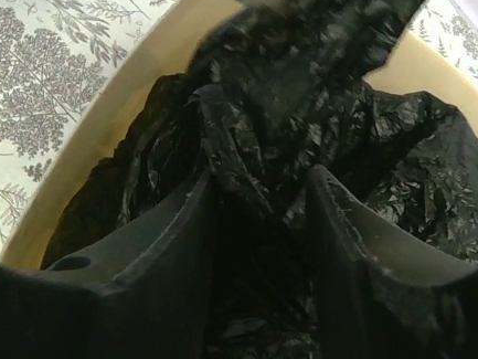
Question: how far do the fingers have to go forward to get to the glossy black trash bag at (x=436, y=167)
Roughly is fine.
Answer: 1 in

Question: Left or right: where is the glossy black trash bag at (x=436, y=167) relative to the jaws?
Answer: right

